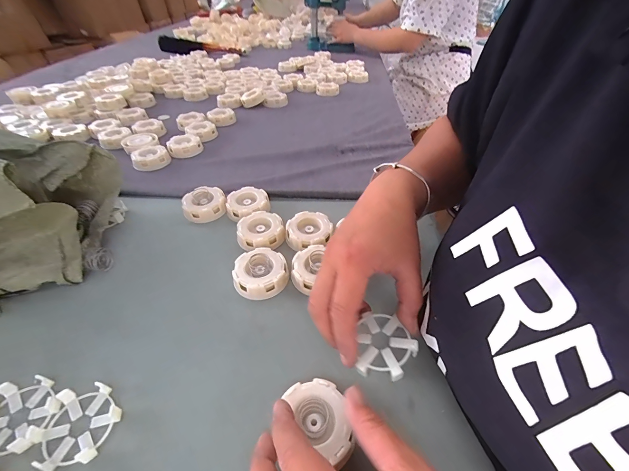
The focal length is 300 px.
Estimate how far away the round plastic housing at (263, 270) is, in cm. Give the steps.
Edges: (231, 273), (289, 273)
Actual size ≈ 6.7 cm
Size in pixels = 289 - 231 = 58 px
Distance from the camera = focal length · actual size / size in pixels = 300 · 6.7 / 58 = 34.7 cm
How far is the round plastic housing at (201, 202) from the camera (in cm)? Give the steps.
Edges: (181, 204), (225, 204)
Actual size ≈ 6.6 cm
Size in pixels = 225 - 181 = 44 px
Distance from the camera = focal length · actual size / size in pixels = 300 · 6.6 / 44 = 45.0 cm
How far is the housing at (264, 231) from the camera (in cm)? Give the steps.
Edges: (236, 231), (285, 231)
Actual size ≈ 6.6 cm
Size in pixels = 285 - 236 = 49 px
Distance from the camera = focal length · actual size / size in pixels = 300 · 6.6 / 49 = 40.4 cm
